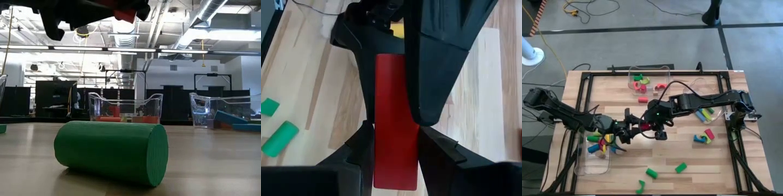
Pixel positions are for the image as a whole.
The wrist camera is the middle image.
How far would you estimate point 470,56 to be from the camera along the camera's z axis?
1.228 ft

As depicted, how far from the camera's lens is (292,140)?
315 millimetres

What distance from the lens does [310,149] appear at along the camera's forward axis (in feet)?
1.019

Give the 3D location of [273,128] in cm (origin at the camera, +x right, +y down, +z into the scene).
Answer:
(-22.6, 5.9, 32.0)

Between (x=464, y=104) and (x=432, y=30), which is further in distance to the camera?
(x=464, y=104)

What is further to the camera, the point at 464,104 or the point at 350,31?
the point at 464,104

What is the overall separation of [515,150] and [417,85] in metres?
0.330

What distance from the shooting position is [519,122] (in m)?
0.334

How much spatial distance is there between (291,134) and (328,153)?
0.073 meters

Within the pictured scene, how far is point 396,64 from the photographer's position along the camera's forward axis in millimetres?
97

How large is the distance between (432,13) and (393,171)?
0.080 meters

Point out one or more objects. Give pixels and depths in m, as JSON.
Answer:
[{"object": "red bar", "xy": [394, 119], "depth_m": 0.098}]

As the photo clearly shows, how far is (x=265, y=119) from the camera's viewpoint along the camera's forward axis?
0.325 m

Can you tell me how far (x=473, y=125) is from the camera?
1.084 ft

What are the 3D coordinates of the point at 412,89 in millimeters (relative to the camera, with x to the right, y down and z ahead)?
(9, -4, 78)

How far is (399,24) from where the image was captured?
1.168 feet

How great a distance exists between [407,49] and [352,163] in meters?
0.051

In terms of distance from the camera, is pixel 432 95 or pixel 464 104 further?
pixel 464 104
